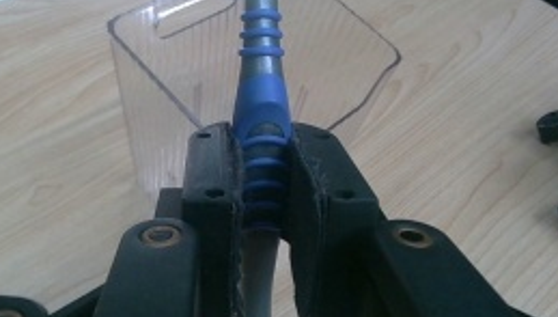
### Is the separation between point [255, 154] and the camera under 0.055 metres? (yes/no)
No.

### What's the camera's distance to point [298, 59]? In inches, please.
Approx. 11 inches.

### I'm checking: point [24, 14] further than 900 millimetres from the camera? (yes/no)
No.

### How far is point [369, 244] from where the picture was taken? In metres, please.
Approx. 0.08 metres.

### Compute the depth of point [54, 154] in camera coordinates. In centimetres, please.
Approx. 28 centimetres.

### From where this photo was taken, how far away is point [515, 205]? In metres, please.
Approx. 0.33 metres.

